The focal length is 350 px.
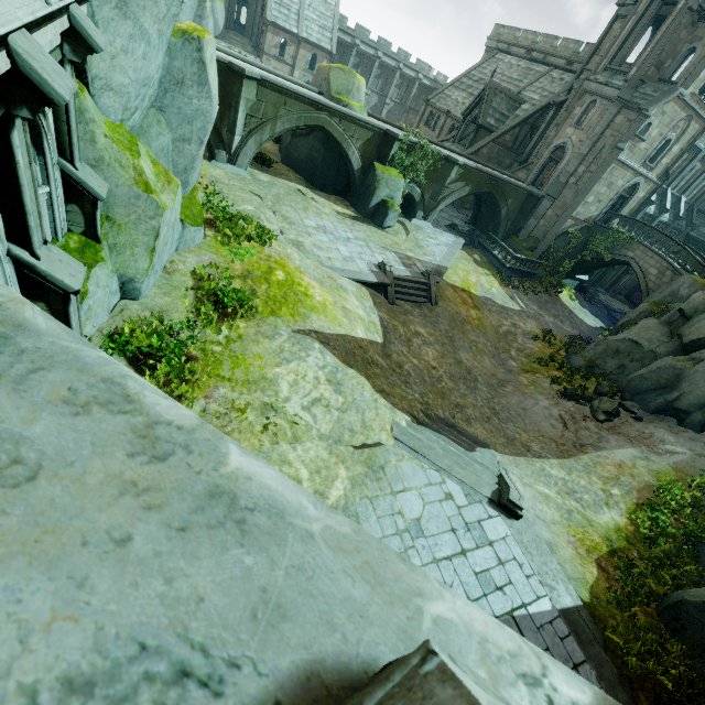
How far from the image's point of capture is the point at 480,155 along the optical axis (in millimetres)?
33875

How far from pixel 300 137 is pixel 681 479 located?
87.8ft

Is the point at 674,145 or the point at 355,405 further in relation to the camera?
the point at 674,145

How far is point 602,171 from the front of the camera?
26641 mm

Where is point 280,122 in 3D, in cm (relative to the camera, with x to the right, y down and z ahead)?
(-402, -1280, 1964)

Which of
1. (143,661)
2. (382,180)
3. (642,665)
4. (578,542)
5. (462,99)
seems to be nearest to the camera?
(143,661)

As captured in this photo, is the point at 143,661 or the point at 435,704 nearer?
the point at 435,704

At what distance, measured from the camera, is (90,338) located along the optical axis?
794 cm

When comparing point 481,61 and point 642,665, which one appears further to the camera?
point 481,61

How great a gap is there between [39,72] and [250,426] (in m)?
6.81

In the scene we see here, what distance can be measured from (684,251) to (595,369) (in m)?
14.2

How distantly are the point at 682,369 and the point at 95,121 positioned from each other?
22065mm

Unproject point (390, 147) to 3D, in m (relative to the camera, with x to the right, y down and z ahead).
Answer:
(2.41, -13.00, 22.31)

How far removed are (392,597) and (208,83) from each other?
12.6 m

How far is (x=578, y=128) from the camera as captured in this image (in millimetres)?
28125

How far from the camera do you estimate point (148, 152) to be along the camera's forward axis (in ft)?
28.8

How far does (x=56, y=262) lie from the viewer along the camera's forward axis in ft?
16.8

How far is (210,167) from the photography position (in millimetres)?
19375

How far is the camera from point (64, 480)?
2.03 feet

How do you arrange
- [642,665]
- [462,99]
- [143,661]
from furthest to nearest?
[462,99]
[642,665]
[143,661]

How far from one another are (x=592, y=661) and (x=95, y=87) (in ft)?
53.9

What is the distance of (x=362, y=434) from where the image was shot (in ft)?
32.3

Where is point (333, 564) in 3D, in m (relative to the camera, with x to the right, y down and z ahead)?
(-0.04, 0.41, 0.69)
